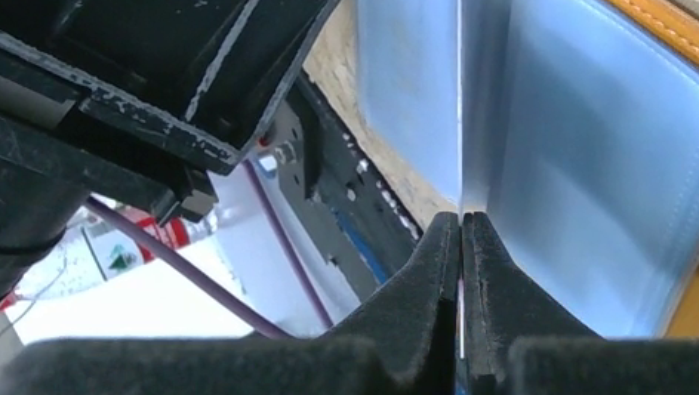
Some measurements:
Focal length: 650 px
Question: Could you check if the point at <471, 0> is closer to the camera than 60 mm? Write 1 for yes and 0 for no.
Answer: 0

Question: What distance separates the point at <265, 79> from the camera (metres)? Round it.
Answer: 0.21 m.

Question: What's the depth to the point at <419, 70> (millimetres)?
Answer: 187 mm.

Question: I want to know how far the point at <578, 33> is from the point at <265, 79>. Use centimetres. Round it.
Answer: 11 cm.

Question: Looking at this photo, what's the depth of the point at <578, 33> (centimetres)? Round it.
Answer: 13 cm.

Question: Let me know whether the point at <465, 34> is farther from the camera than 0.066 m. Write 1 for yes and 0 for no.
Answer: 1

